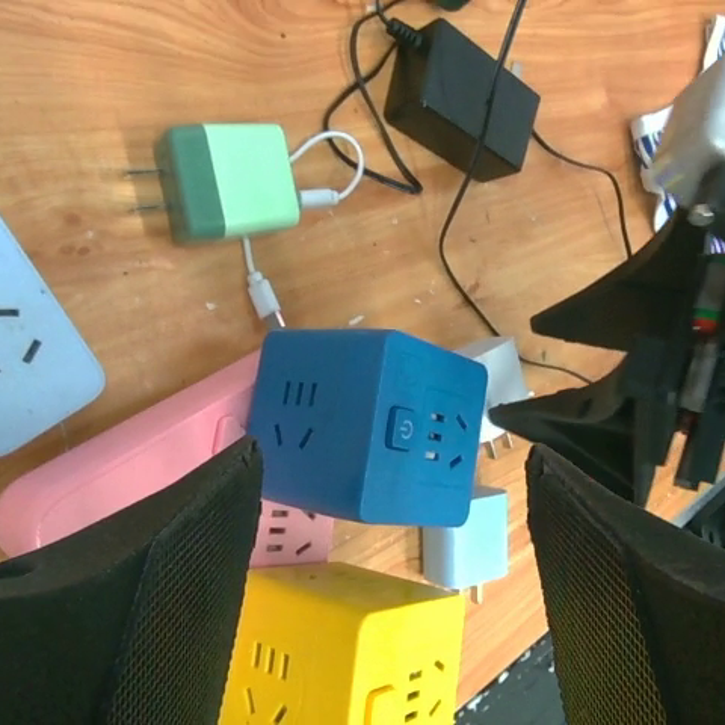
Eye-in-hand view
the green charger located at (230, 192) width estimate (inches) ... 1.9
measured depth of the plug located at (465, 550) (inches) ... 12.1
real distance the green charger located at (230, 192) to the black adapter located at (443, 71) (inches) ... 4.9
